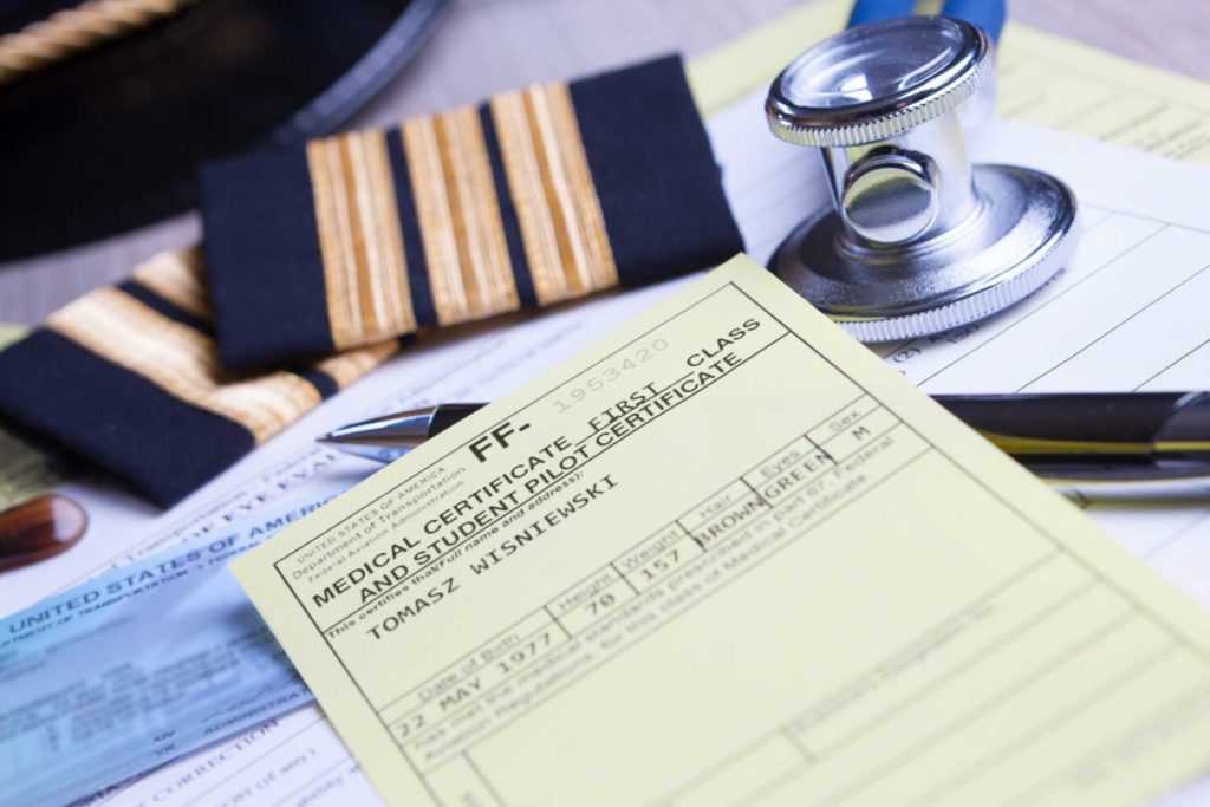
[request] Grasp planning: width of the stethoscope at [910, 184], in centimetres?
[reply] approximately 4.2 centimetres
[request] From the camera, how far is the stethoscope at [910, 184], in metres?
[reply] approximately 0.256 metres
